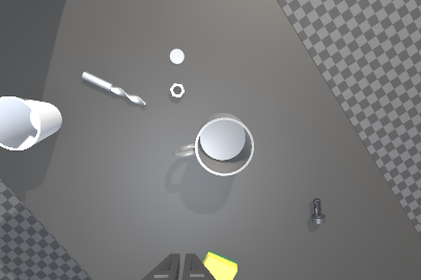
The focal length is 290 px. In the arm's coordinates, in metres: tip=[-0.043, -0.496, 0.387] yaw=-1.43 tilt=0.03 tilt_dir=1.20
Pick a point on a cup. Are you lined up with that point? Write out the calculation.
Cup: pixel (21, 121)
Going straight down, the gripper lands at: (204, 138)
Gap right in the picture: about -0.271 m
Gap up in the picture: about 0.024 m
Picture right, in the arm's axes = (cos(yaw), sin(yaw)) = (cos(-1.43), sin(-1.43)) = (0.140, -0.990)
Picture up, in the arm's axes = (-sin(yaw), cos(yaw)) = (0.990, 0.140)
Move = gap right * picture right + gap up * picture up = -0.271 * (0.140, -0.990) + 0.024 * (0.990, 0.140) = (-0.014, 0.272) m
New position = tip + move = (-0.043, -0.496) + (-0.014, 0.272) = (-0.057, -0.224) m
Distance to move = sqrt((-0.014)^2 + 0.272^2) = 0.272 m
Lined up (within 0.02 m)? 0.272 >= 0.02, so no
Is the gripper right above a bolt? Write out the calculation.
Bolt: pixel (317, 213)
Going straight down, the gripper lands at: (204, 138)
Gap right in the picture: about 0.186 m
Gap up in the picture: about -0.121 m
Picture right, in the arm's axes = (cos(yaw), sin(yaw)) = (cos(-1.43), sin(-1.43)) = (0.140, -0.990)
Picture up, in the arm's axes = (-sin(yaw), cos(yaw)) = (0.990, 0.140)
Move = gap right * picture right + gap up * picture up = 0.186 * (0.140, -0.990) + (-0.121) * (0.990, 0.140) = (-0.094, -0.201) m
New position = tip + move = (-0.043, -0.496) + (-0.094, -0.201) = (-0.137, -0.697) m
Distance to move = sqrt((-0.094)^2 + (-0.201)^2) = 0.222 m
Lined up (within 0.02 m)? 0.222 >= 0.02, so no
